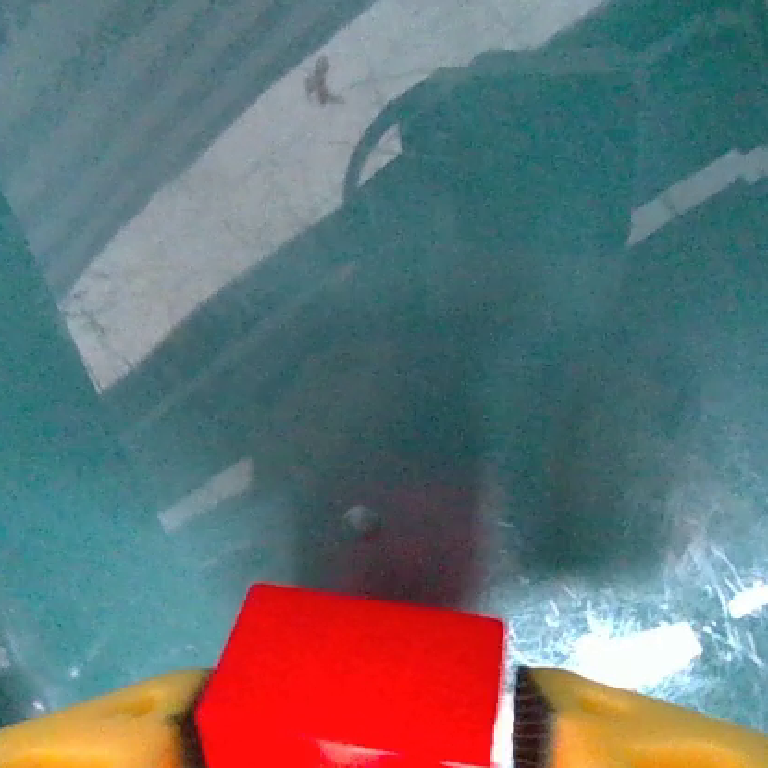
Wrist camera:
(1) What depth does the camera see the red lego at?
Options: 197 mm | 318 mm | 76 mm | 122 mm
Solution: 76 mm
